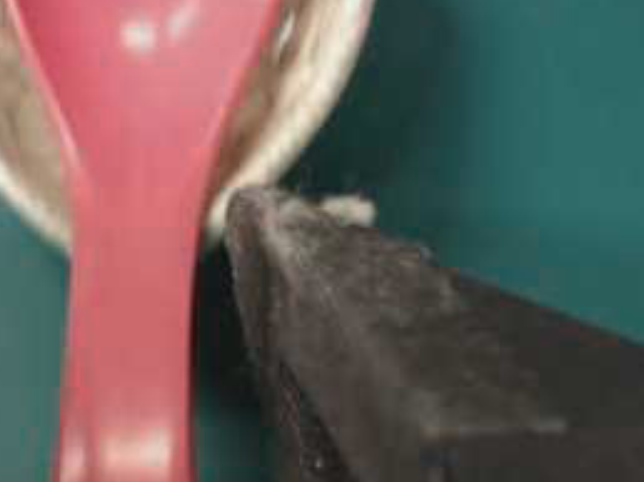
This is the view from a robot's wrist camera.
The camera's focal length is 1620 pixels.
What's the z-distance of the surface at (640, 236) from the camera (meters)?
0.223 meters, roughly.
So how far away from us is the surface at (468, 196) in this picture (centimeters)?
The camera is 22.5 centimeters from the surface at (468, 196).
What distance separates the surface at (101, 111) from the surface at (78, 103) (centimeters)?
I'd say 0.3 centimeters.
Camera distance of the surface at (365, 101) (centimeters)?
23.4 centimeters, roughly.
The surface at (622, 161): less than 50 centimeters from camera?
Yes.
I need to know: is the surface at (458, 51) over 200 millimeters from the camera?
Yes.
